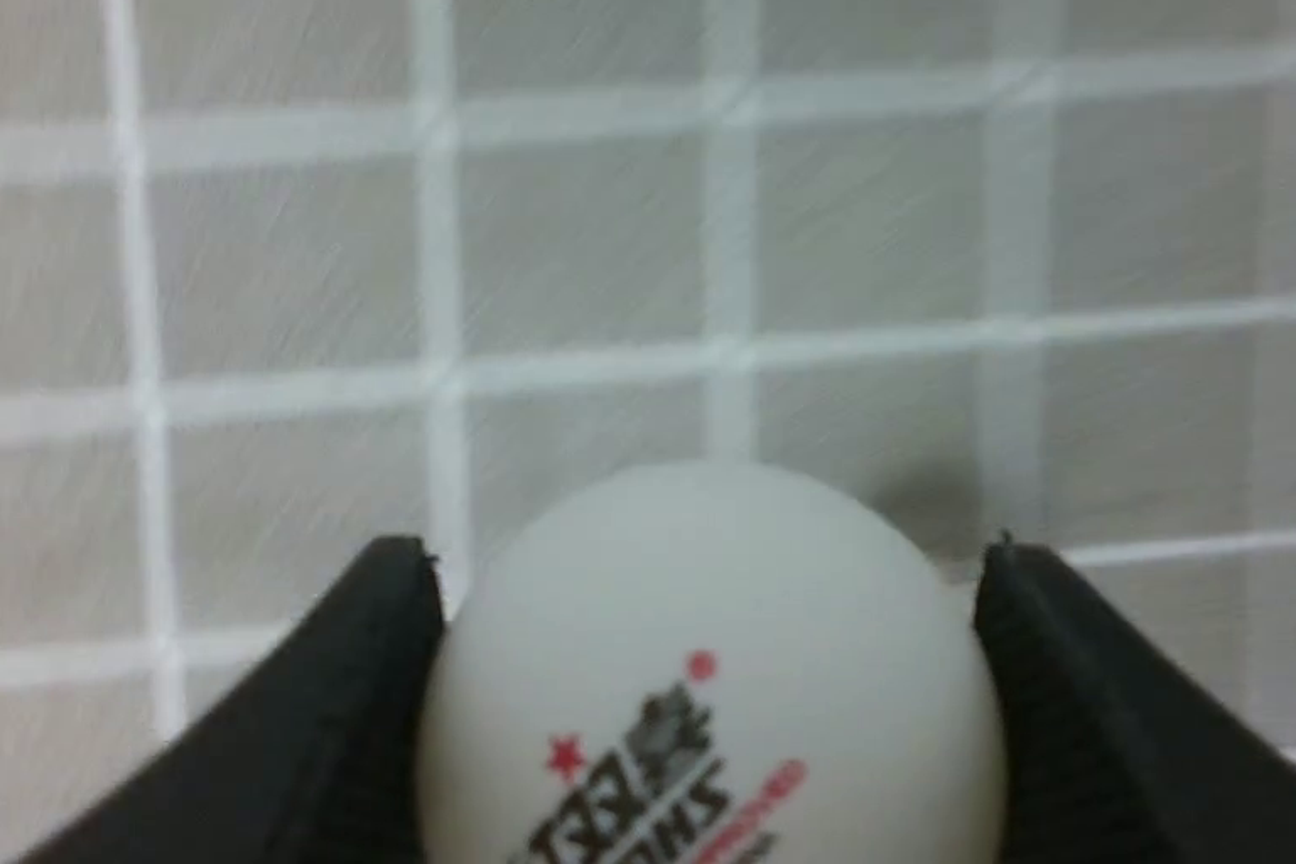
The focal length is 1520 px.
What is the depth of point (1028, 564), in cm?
11.0
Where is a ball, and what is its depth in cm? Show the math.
Location: (716, 701)
Edges: (436, 663), (984, 663)
Span in the image = 984 − 436 = 548 px
True span ≈ 3.7 cm
Depth = focal length × true span ÷ span in the image = 1520 × 3.7 ÷ 548 = 10.3 cm
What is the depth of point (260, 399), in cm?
25.9
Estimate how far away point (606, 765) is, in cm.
9.3
